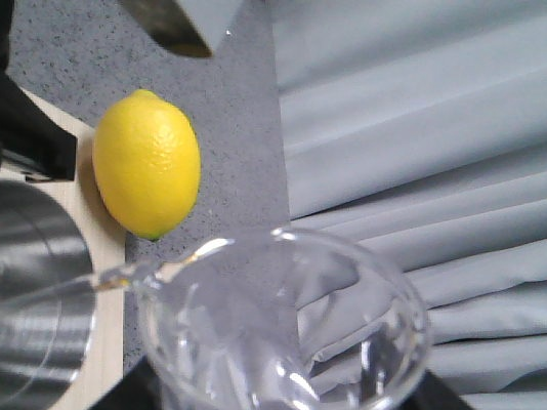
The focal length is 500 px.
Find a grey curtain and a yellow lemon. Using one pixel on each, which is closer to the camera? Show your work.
Grey curtain: at (463, 154), depth ≈ 59.0 cm
Yellow lemon: at (146, 163), depth ≈ 28.0 cm
Compare the depths: 28.0 < 59.0
Closer: yellow lemon
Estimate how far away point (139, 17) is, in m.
0.129
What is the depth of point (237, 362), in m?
0.115
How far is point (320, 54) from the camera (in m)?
0.716
